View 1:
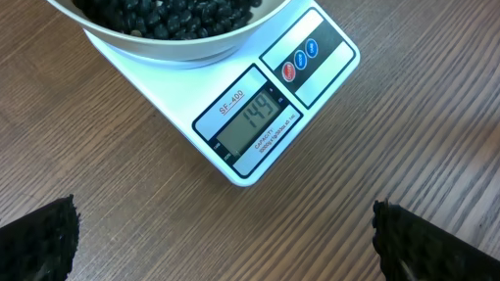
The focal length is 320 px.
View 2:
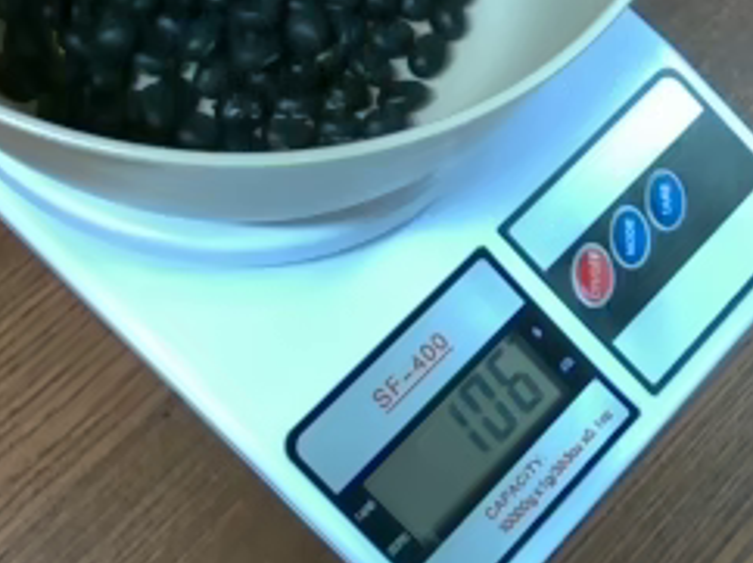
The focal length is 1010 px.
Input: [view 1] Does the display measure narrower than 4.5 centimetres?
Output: Yes
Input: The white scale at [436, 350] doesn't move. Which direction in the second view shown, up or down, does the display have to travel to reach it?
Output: Up
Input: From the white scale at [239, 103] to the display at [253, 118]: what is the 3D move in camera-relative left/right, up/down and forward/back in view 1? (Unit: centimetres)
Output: Right 1.0 centimetres / down 1.2 centimetres / forward 0.1 centimetres
